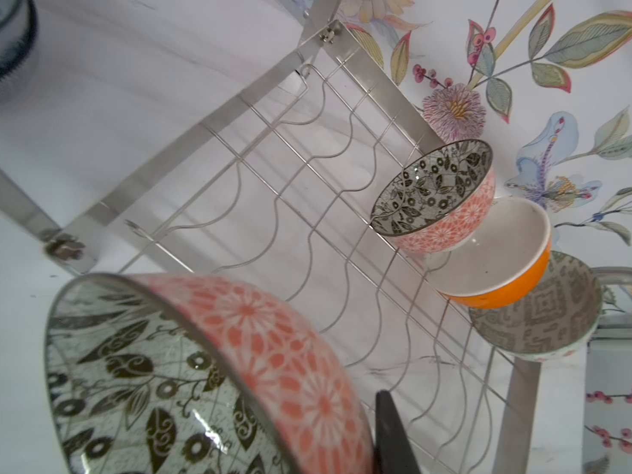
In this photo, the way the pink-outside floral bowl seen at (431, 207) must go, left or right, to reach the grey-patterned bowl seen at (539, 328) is right.
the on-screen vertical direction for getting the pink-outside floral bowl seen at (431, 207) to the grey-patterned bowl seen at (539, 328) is down
